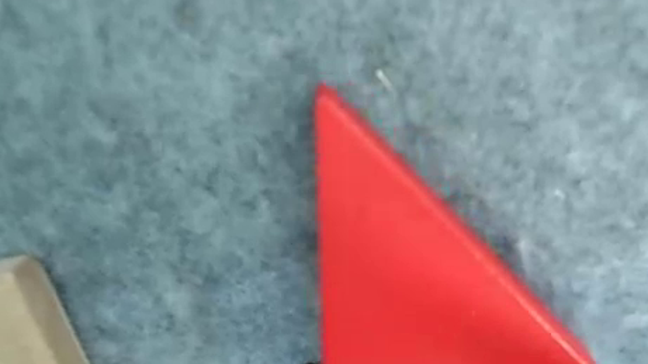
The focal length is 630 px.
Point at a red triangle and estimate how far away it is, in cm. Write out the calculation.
Pixel: (443, 353)
Endpoints: (322, 323), (551, 317)
Size in the image = √((551 - 322)² + (323 - 317)²) = 229 px
Real size ≈ 3.9 cm
Depth = focal length × real size / size in the image = 630 × 3.9 / 229 = 10.7 cm
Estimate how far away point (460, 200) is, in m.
0.108
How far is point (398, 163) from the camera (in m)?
0.098
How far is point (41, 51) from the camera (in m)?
0.101
